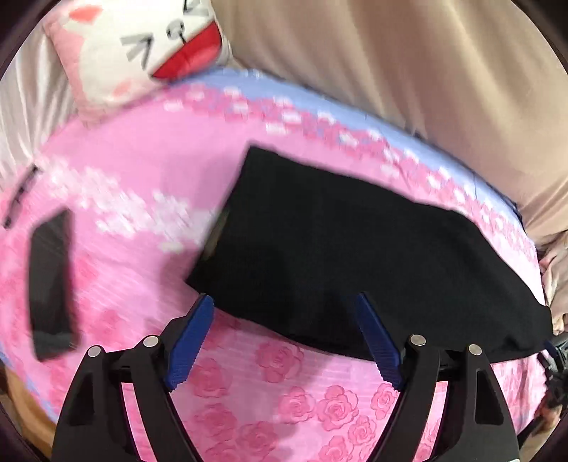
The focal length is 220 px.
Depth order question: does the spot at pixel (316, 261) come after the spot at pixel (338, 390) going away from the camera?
Yes
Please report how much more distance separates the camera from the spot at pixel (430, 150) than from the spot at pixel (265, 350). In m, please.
0.261 m
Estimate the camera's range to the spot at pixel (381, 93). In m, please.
0.349 m
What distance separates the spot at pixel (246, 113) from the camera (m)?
0.314 m
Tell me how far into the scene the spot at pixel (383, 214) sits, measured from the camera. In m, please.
0.235 m
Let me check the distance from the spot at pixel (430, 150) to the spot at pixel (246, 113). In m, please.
0.425 m
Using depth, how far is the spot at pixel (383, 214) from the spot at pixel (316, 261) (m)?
0.109 m
